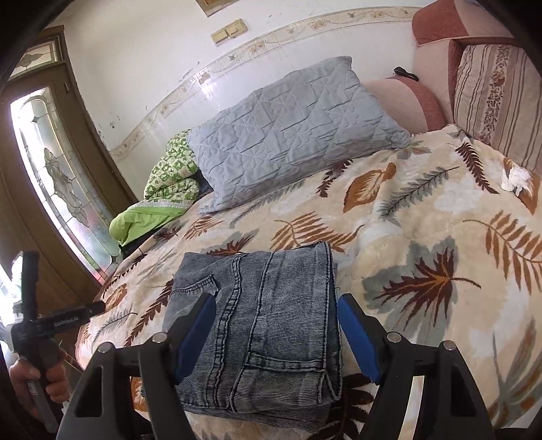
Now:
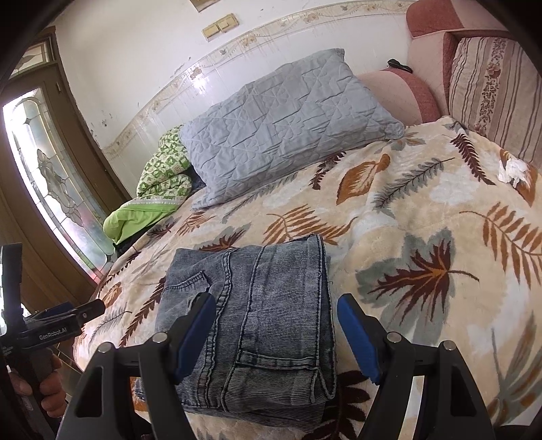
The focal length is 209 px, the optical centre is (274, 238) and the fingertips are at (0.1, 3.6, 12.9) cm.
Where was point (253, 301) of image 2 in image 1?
[262, 305]
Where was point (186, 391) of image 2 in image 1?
[195, 392]
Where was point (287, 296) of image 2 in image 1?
[296, 301]
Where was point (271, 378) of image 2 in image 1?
[279, 379]
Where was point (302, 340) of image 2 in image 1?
[310, 343]
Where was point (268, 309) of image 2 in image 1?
[277, 313]
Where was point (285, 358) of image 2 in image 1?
[293, 361]
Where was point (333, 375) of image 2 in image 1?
[339, 378]
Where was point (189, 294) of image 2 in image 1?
[198, 298]
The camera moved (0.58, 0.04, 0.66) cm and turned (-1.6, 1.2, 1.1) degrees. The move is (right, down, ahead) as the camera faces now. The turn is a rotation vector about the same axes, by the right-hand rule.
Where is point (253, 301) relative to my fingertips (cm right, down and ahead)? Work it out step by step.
In image 1: (262, 305)
Lens distortion: small
With the camera's turn undone = (262, 305) rotated by (1.6, -1.2, -1.1) degrees = (259, 299)
Disparity in x = 259 - 253 = 6 px, too small to triangulate
Estimated depth ≈ 19.7 cm
Right of the camera ≈ -2.1 cm
Down from the camera ≈ 6.1 cm
From the fingertips = (right, down, depth) - fingertips = (-2.1, 6.1, 19.7) - (0.1, 3.6, 12.9) = (-2.2, 2.5, 6.8) cm
Between the fingers? no
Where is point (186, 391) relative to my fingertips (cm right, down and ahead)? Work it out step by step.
In image 1: (195, 392)
Lens distortion: too large to triangulate
Estimated depth ≈ 13.1 cm
Right of the camera ≈ -7.5 cm
Down from the camera ≈ 13.1 cm
From the fingertips = (right, down, depth) - fingertips = (-7.5, 13.1, 13.1) - (0.1, 3.6, 12.9) = (-7.6, 9.5, 0.2) cm
Between the fingers? no
